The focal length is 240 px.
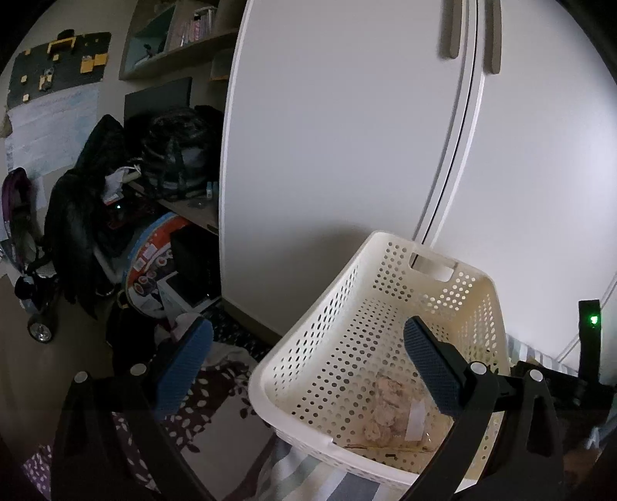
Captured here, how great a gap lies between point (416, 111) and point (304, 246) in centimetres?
31.0

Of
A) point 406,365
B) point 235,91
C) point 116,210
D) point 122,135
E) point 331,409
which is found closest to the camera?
point 331,409

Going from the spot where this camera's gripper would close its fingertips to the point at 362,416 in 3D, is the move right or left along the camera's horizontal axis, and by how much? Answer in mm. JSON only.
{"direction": "right", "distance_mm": 56}

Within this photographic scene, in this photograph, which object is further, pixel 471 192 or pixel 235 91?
pixel 235 91

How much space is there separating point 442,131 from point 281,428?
36.0 cm

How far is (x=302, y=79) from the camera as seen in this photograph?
317mm

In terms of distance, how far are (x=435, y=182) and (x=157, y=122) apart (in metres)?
0.817

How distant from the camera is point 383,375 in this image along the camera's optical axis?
0.761 feet

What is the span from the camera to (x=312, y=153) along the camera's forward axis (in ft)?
1.210

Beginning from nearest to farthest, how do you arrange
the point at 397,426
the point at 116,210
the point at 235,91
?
the point at 397,426
the point at 235,91
the point at 116,210

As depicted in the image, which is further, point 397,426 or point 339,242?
point 339,242

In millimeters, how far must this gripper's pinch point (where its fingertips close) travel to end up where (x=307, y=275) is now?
350

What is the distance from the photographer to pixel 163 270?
2.530 feet

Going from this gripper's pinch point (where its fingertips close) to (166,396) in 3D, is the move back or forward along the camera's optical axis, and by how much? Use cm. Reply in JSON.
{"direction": "back", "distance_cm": 7.2}

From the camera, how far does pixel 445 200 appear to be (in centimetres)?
29.4

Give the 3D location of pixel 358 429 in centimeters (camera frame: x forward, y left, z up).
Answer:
(18.1, -5.0, -17.4)

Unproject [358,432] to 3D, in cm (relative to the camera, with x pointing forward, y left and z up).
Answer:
(17.7, -5.0, -17.5)

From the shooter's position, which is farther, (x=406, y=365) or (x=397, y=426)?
(x=406, y=365)

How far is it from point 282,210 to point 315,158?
122 millimetres

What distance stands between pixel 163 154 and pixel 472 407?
830 mm

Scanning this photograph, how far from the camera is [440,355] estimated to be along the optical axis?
2.91 inches

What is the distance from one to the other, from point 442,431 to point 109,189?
4.183ft

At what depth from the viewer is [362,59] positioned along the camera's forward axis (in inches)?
10.17

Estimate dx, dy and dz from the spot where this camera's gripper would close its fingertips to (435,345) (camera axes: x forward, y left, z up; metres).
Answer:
(-0.051, -0.051, -0.003)

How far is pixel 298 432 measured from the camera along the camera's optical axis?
0.097 m

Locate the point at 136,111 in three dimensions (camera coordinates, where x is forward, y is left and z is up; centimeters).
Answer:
(83.5, 89.0, 73.5)

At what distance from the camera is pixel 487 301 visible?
0.772 ft
